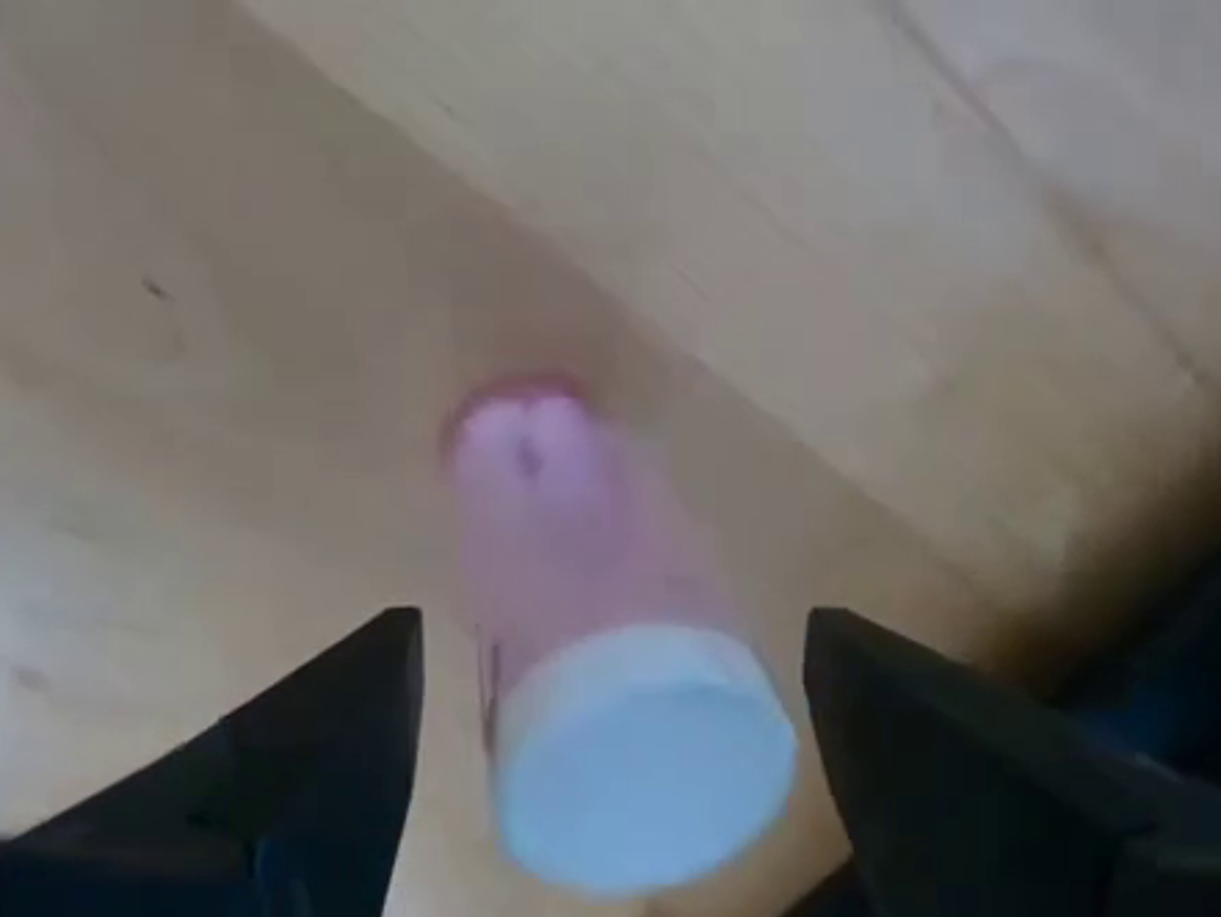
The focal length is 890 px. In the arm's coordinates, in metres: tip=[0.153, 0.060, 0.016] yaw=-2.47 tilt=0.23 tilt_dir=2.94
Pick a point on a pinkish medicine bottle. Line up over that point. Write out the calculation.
Pinkish medicine bottle: pixel (606, 678)
Going straight down, the gripper lands at: (587, 524)
Gap right in the picture ≈ -0.008 m, ignoring height (the point only appears right of the landing spot because of the viewpoint)
Gap up in the picture ≈ 0.017 m, ignoring height (the point only appears below the landing spot because of the viewpoint)
Picture right, in the arm's axes = (cos(yaw), sin(yaw)) = (cos(-2.47), sin(-2.47)) = (-0.783, -0.622)
Picture up, in the arm's axes = (-sin(yaw), cos(yaw)) = (0.622, -0.783)
Move = gap right * picture right + gap up * picture up = -0.008 * (-0.783, -0.622) + 0.017 * (0.622, -0.783) = (0.017, -0.008) m
Target = tip + move = (0.153, 0.060) + (0.017, -0.008) = (0.170, 0.052) m
Length of the move = sqrt(0.017^2 + (-0.008)^2) = 0.019 m
Lined up to begin with (within 0.02 m)? 0.019 < 0.02, so yes
